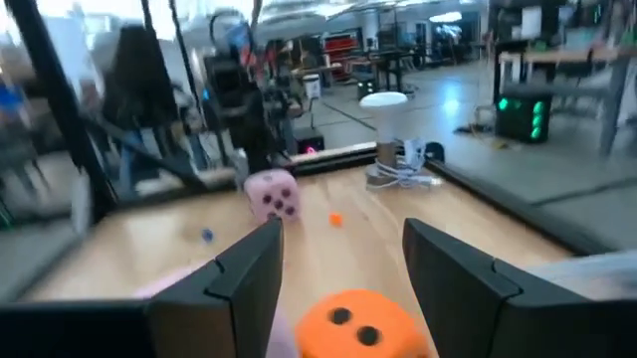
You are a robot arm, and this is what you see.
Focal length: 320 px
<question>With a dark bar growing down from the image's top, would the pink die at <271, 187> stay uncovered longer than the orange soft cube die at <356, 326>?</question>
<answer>no</answer>
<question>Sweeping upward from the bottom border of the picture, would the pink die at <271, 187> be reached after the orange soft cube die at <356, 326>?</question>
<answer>yes</answer>
